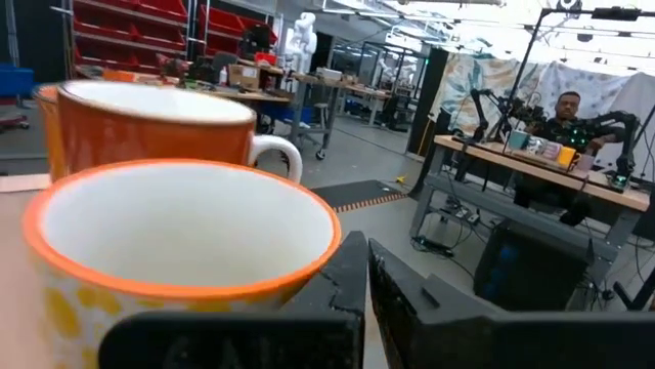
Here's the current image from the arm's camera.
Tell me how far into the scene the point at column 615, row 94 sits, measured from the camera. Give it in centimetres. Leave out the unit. 339.6
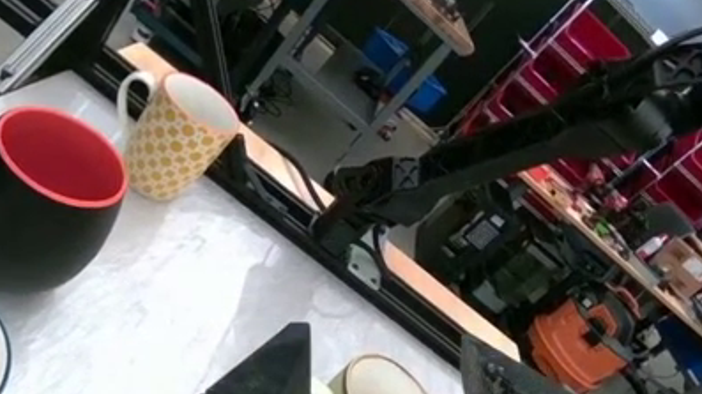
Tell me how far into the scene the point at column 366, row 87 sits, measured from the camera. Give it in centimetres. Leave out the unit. 332.1
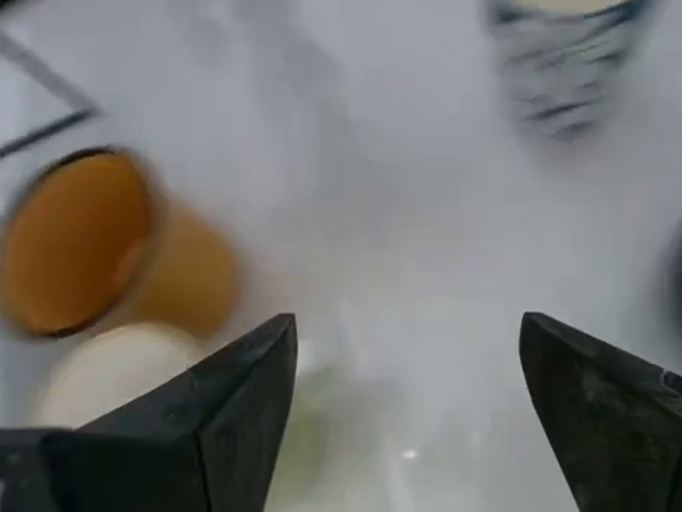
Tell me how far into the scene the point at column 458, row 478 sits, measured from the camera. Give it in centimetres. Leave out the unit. 24.4
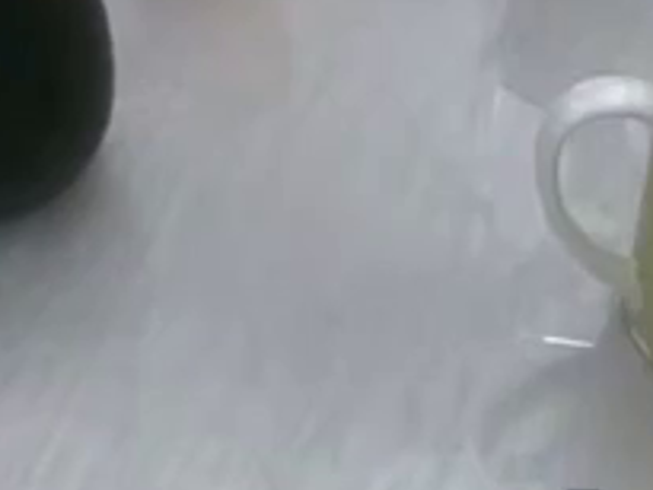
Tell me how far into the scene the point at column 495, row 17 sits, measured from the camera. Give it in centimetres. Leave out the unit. 49.4
